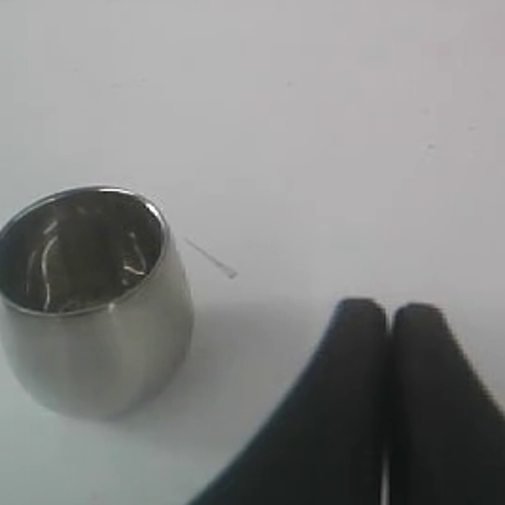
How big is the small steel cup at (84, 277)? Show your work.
Real span ≈ 9.3 cm
Opposite edges: (61, 194), (123, 410)
Span in the image = sqrt((123 - 61)^2 + (410 - 194)^2) = 225 px
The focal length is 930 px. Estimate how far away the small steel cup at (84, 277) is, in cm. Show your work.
Depth = focal length * real span / span in the image = 930 * 9.3 / 225 = 38.4 cm
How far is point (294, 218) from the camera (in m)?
0.497
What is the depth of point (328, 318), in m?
0.445
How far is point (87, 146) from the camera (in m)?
0.540
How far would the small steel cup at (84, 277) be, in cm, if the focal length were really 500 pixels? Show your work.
Depth = focal length * real span / span in the image = 500 * 9.3 / 225 = 20.7 cm
